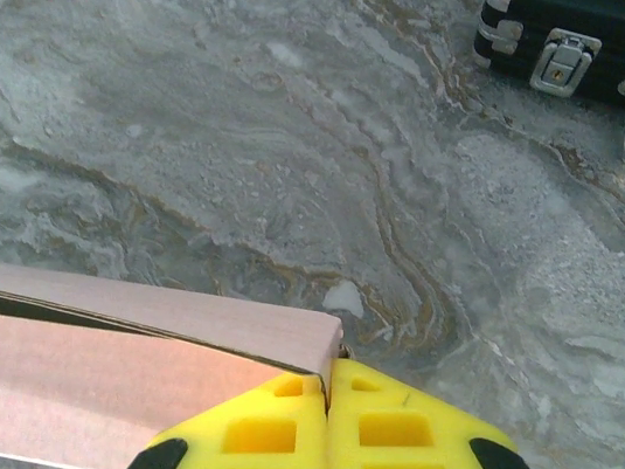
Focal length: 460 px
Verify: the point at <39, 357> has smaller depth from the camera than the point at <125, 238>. yes
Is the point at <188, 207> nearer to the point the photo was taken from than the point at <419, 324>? no
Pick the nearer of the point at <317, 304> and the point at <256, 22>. the point at <317, 304>
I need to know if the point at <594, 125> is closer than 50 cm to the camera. yes
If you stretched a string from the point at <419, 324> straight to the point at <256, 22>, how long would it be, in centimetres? about 24.4 cm
